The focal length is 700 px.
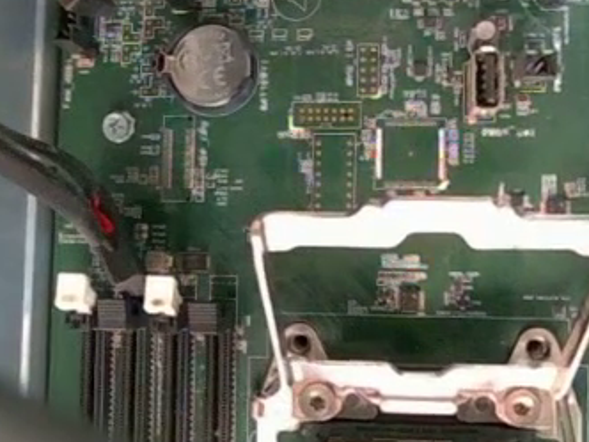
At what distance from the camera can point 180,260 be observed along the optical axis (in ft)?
0.570

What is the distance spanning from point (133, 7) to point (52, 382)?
0.313ft

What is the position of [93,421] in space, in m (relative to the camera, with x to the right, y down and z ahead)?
(-0.048, 0.048, 0.173)

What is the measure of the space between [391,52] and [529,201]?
0.049 m

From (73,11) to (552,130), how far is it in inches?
4.74

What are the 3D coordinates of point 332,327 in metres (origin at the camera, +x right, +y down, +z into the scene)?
(0.009, 0.025, 0.169)

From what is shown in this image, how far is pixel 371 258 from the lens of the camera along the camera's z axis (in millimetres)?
168

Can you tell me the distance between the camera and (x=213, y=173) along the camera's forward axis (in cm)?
17.4

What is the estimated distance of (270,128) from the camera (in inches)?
6.79

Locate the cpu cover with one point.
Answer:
(437,229)

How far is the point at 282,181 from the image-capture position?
172mm

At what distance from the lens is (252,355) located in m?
0.170

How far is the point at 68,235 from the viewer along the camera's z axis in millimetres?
177

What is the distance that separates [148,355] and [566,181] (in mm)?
108

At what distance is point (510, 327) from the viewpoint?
164 millimetres

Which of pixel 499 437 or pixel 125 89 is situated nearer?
pixel 499 437
